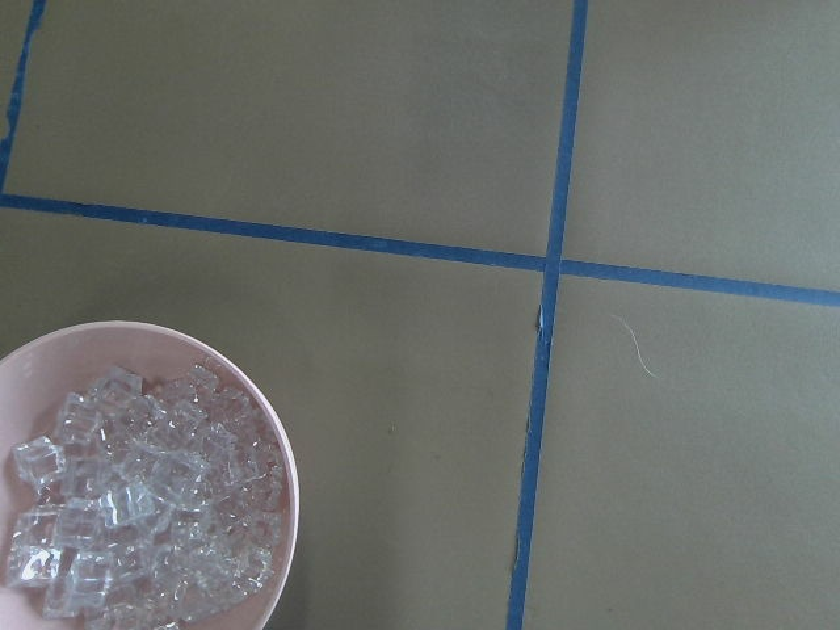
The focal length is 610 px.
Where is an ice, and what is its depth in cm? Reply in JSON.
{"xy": [40, 458], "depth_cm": 37.0}
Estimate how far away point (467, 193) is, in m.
0.430
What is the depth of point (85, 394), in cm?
37.9
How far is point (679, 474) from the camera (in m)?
0.402
